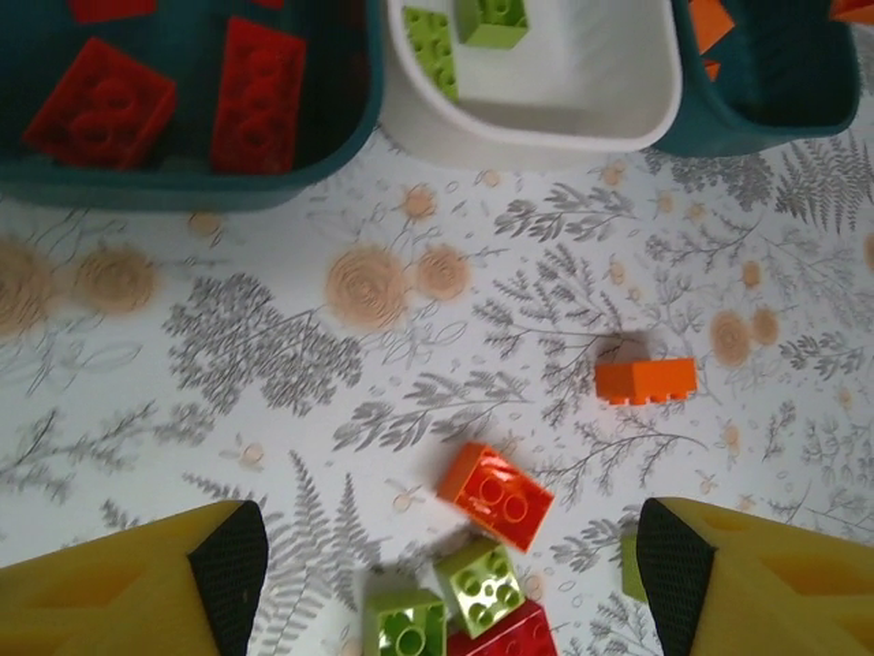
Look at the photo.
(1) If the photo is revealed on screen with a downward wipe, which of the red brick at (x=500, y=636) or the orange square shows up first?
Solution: the orange square
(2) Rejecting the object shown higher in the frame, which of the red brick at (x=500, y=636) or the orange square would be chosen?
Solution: the red brick
